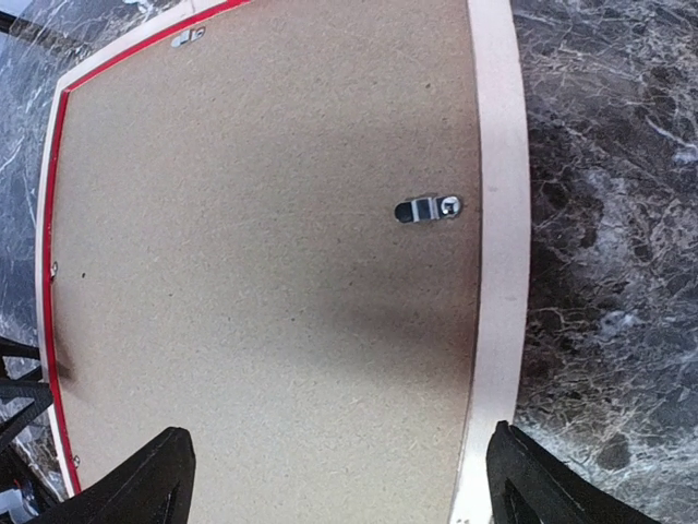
[INFO] camera-to-spot at pixel column 256, row 414 distance: 16 cm
[INFO] Euclidean distance the spot at pixel column 552, row 316 to the spot at pixel column 378, row 340: 7 cm
[INFO] the spot at pixel column 378, row 340 depth from viewpoint: 14 cm
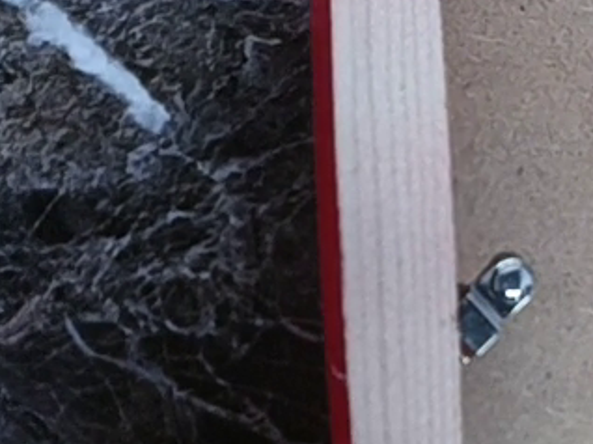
[INFO] camera-to-spot at pixel column 299, row 362 distance: 10 cm
[INFO] Euclidean distance the spot at pixel column 377, row 277 to the spot at pixel column 228, row 135: 4 cm
[INFO] the spot at pixel column 377, row 277 depth from viewpoint: 8 cm
